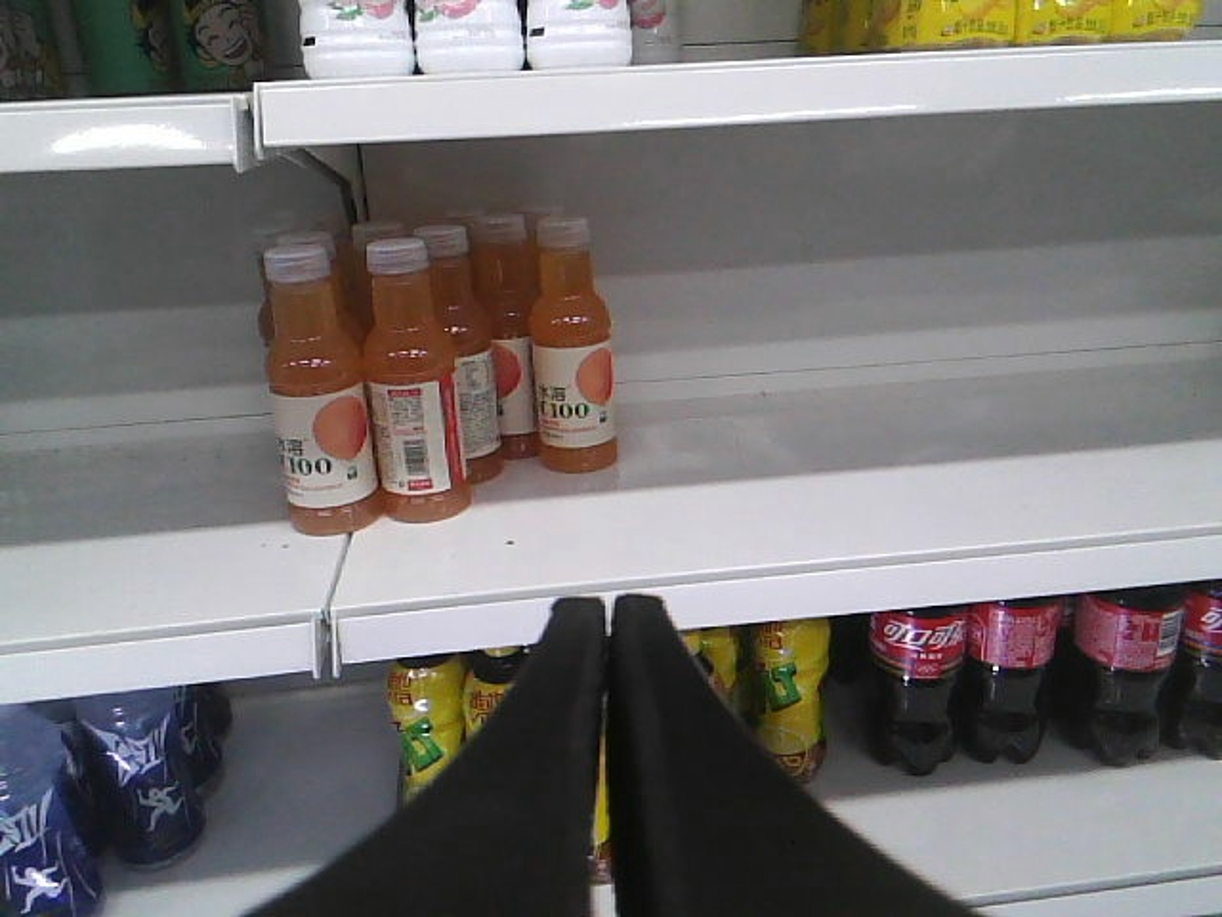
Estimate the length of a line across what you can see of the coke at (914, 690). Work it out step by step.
True size ≈ 6.2 cm
Endpoints: (877, 690), (951, 690)
Size in the image = 951 − 877 = 74 px
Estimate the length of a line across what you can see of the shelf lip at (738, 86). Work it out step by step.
True size ≈ 3.0 cm
Endpoints: (737, 61), (740, 122)
Size in the image = √((740 − 737)² + (122 − 61)²) = 61 px
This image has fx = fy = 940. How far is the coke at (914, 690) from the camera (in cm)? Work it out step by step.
Distance from the camera = focal length × true size ÷ size in the image = 940 × 6.2 ÷ 74 = 78.8 cm
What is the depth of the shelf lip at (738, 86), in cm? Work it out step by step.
Distance from the camera = focal length × true size ÷ size in the image = 940 × 3.0 ÷ 61 = 46.2 cm
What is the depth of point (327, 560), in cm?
63.8
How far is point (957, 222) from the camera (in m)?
0.897
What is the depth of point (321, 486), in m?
0.660
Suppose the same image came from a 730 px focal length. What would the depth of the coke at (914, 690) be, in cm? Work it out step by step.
Distance from the camera = focal length × true size ÷ size in the image = 730 × 6.2 ÷ 74 = 61.2 cm
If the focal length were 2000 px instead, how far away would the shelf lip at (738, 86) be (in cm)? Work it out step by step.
Distance from the camera = focal length × true size ÷ size in the image = 2000 × 3.0 ÷ 61 = 98.4 cm
